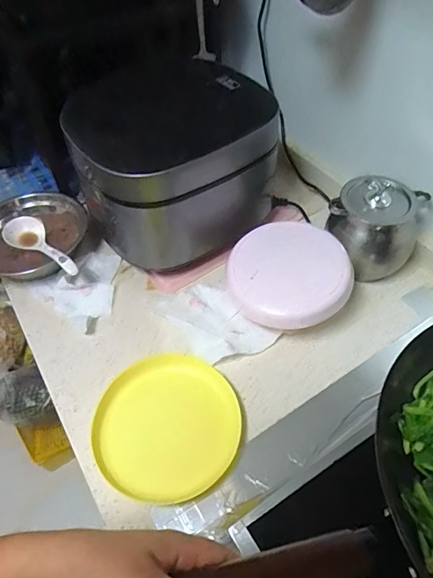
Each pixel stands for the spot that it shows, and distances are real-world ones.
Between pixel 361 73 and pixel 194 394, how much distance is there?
1.778 ft

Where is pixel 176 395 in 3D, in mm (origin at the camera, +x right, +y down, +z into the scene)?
(-51, 136, 547)

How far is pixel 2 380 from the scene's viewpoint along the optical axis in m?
1.18

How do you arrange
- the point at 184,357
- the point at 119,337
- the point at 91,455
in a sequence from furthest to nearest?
1. the point at 119,337
2. the point at 184,357
3. the point at 91,455

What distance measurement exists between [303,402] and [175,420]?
16.8 centimetres

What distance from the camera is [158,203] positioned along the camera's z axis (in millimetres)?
547

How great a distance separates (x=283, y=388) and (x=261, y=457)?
9.6 cm

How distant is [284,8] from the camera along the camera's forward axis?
0.75m

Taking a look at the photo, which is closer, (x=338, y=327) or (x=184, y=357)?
(x=184, y=357)

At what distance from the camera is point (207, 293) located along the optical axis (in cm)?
65.4

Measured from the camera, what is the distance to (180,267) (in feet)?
2.21

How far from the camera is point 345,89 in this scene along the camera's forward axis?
2.252 ft

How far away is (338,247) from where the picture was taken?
595mm

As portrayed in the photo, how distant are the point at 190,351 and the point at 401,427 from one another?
285 millimetres

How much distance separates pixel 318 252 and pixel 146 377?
29.1 cm

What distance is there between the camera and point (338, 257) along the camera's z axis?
587 mm

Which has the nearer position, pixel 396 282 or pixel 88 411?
pixel 88 411

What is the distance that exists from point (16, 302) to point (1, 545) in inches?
18.04

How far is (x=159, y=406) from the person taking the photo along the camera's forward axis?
540mm

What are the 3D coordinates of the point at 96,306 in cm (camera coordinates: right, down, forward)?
(-18.2, 2.7, 64.6)

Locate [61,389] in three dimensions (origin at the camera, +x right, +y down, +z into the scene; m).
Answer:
(-0.211, 0.137, 0.582)

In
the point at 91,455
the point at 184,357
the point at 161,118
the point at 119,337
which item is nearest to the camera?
the point at 91,455

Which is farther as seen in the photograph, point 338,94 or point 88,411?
point 338,94
